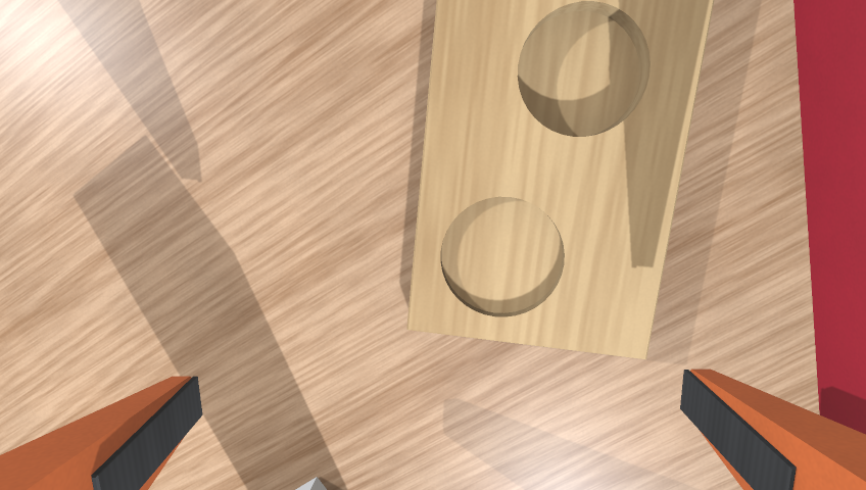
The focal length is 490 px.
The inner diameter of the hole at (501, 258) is 1.3 inches.
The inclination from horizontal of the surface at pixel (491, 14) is 0°.
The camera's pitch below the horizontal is 79°.
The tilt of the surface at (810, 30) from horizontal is 90°.
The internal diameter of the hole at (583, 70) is 1.3 inches.
